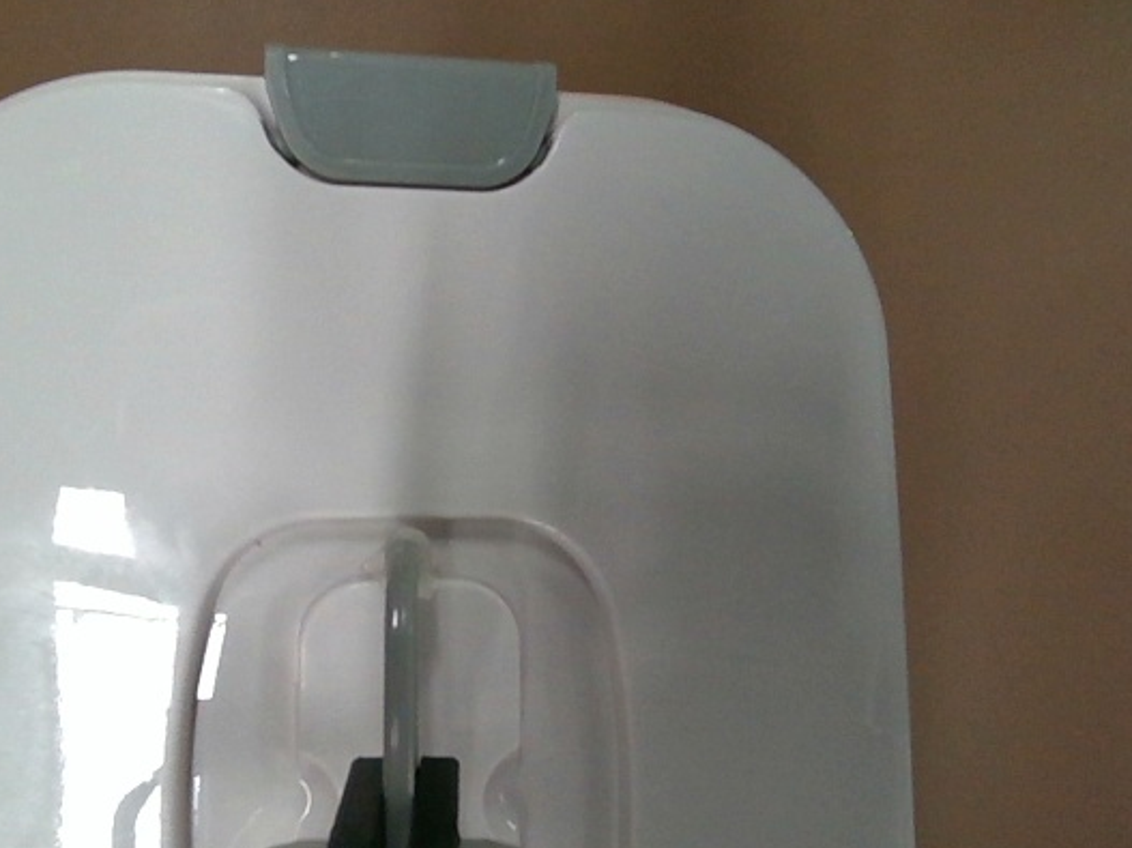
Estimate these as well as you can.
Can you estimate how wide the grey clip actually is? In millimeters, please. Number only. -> 27
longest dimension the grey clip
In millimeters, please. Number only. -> 61
